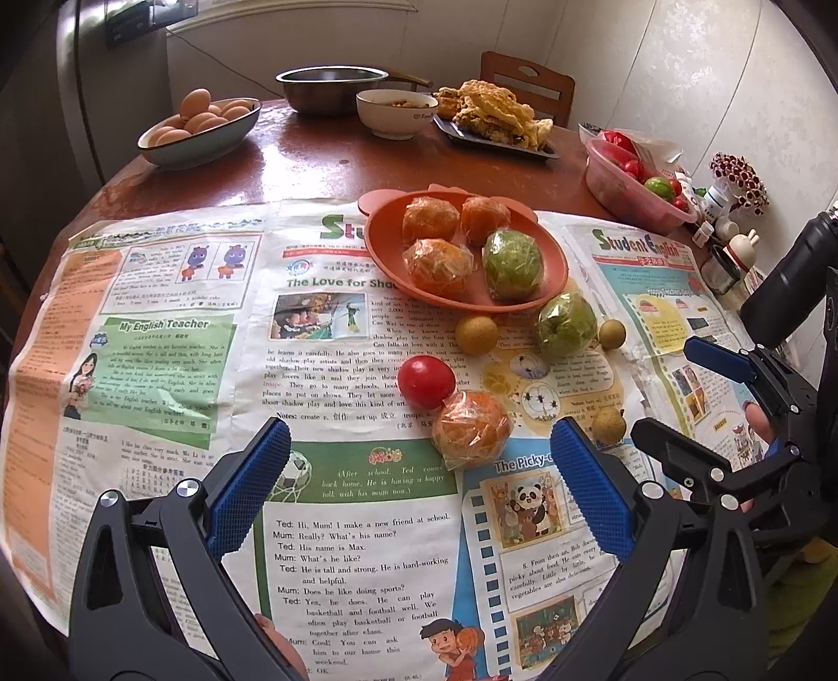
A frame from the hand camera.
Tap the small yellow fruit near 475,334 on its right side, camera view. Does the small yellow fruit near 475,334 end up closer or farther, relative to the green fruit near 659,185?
Farther.
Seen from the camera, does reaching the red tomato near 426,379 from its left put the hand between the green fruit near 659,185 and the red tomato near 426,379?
No.
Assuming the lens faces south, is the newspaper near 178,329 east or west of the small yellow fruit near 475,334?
East.
